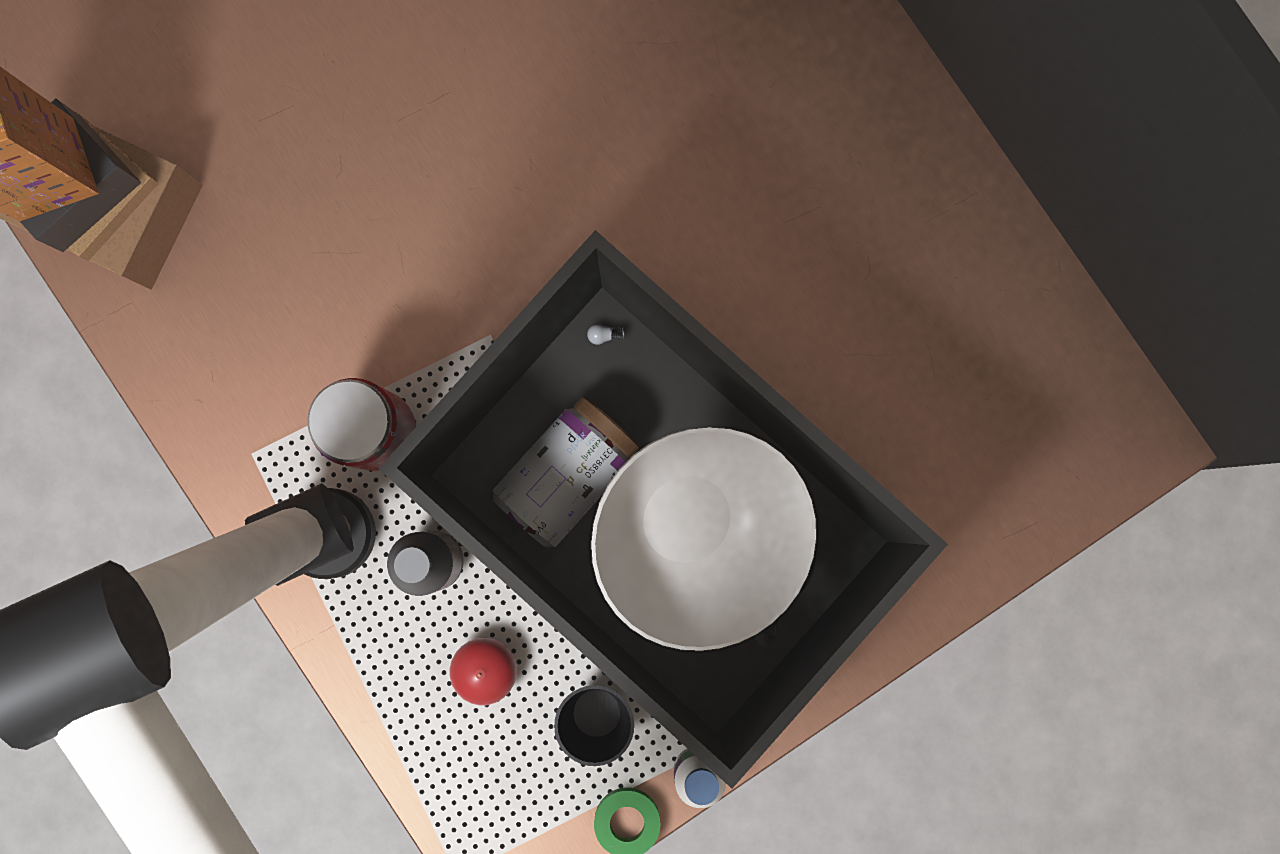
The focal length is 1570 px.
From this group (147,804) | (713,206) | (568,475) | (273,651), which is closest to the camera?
(147,804)

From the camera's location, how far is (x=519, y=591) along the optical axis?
4.111 ft

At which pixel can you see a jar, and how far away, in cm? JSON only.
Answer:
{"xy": [358, 423], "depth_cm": 133.4}

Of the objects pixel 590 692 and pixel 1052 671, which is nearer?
pixel 590 692

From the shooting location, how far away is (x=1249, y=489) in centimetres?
222.5

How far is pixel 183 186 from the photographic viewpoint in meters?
1.45

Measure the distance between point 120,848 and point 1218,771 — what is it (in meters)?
1.54

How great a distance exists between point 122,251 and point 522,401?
384mm

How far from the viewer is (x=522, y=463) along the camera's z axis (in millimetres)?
1417

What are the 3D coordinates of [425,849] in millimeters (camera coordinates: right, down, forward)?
(-199, 393, 1460)

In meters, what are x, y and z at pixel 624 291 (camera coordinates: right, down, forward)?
(-0.014, -0.119, 1.377)

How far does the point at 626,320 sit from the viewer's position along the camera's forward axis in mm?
1484

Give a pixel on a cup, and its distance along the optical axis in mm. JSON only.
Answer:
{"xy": [594, 725], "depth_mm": 1461}

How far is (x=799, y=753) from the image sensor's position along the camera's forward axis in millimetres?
2201

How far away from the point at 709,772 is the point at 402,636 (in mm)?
318

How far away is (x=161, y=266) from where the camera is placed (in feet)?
4.88

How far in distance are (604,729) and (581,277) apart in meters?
0.43

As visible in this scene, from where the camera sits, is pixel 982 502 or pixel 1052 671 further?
pixel 1052 671

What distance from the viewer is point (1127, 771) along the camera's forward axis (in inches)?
86.64
